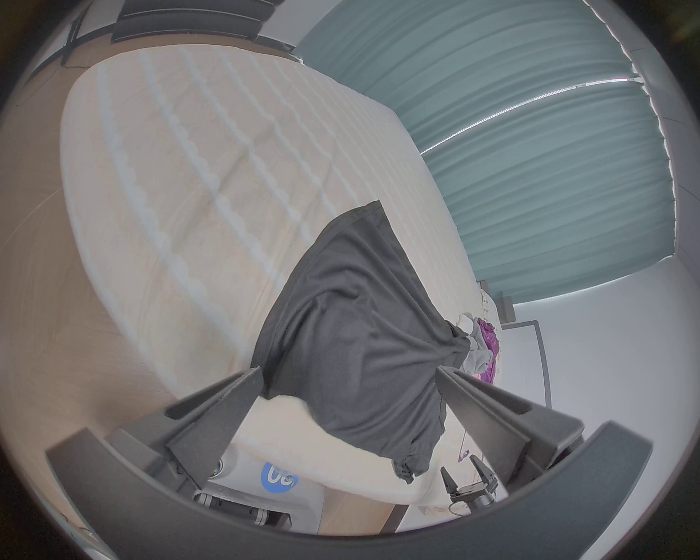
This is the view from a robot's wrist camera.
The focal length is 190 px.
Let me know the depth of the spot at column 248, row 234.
7.4 in
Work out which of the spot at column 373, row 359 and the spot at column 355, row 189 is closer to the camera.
the spot at column 373, row 359
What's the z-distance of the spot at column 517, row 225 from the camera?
46.8 in
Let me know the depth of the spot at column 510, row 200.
44.3 in
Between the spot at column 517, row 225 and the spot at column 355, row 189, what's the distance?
63.6 in
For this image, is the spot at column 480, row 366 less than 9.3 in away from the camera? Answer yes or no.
no
